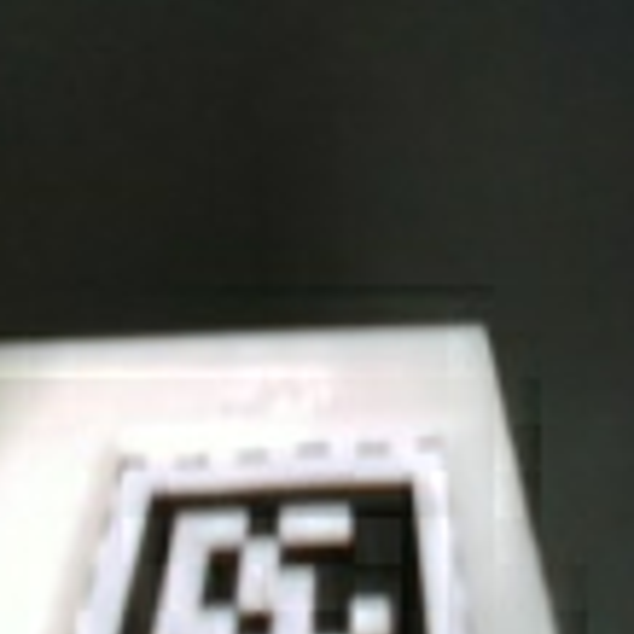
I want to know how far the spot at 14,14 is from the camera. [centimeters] The depth of the spot at 14,14 is 12.7 cm.
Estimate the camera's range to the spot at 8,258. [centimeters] The spot at 8,258 appears at a camera distance of 13.4 cm.
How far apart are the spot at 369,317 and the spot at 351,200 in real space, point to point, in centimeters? The spot at 351,200 lies at a distance from the spot at 369,317 of about 1.1 cm.
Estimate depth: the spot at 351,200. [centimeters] The estimated depth of the spot at 351,200 from the camera is 13.3 cm.
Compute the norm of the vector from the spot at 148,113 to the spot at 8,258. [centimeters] distance from the spot at 148,113 to the spot at 8,258 is roughly 2.4 cm
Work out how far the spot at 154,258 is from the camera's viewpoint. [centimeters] Looking through the camera, the spot at 154,258 is about 13.4 cm away.
